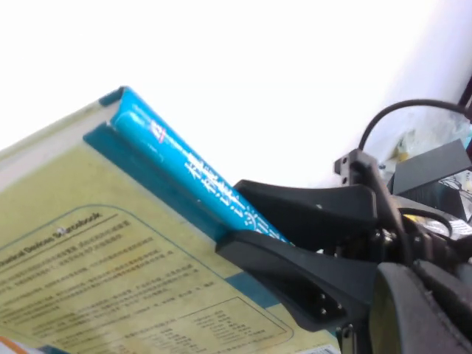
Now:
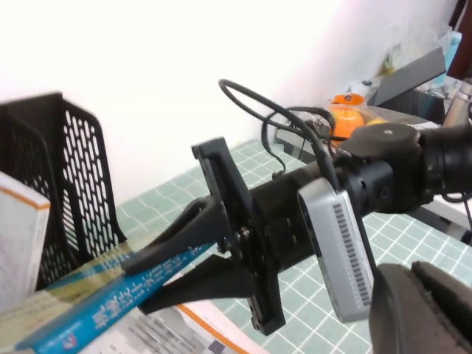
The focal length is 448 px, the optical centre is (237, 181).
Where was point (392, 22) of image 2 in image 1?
[410, 110]
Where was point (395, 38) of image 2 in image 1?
[410, 125]
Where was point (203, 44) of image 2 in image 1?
[237, 127]
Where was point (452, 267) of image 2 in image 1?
out of view
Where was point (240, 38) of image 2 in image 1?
[273, 122]
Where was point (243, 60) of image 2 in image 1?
[273, 143]
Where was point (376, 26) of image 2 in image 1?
[396, 114]
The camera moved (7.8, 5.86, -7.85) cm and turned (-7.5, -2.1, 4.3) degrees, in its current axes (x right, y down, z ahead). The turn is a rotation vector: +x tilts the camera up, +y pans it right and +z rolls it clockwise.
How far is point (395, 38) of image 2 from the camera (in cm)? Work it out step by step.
Same point in image 1: (410, 125)
Lens distortion: small
Corrected for the turn = (410, 125) rotated by (7.5, 2.1, -4.3) degrees = (427, 49)
Disparity in x = 427 - 395 = 32 px
Pixels from centre = 427 - 237 = 190 px
Depth = (focal length × move right - pixels from centre × move ahead) / disparity = (448 × 7.8 - 190 × (-7.85)) / 32 = (3494.4 - (-1491.5)) / 32 = 4985.9 / 32 = 155.8 cm
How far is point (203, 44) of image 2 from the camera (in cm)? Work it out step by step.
Same point in image 1: (237, 127)
Lens distortion: small
Corrected for the turn = (237, 127) rotated by (7.5, 2.1, -4.3) degrees = (247, 66)
Disparity in x = 247 - 203 = 44 px
Pixels from centre = 247 - 237 = 10 px
Depth = (focal length × move right - pixels from centre × move ahead) / disparity = (448 × 7.8 - 10 × (-7.85)) / 44 = (3494.4 - (-78.5)) / 44 = 3572.9 / 44 = 81.2 cm
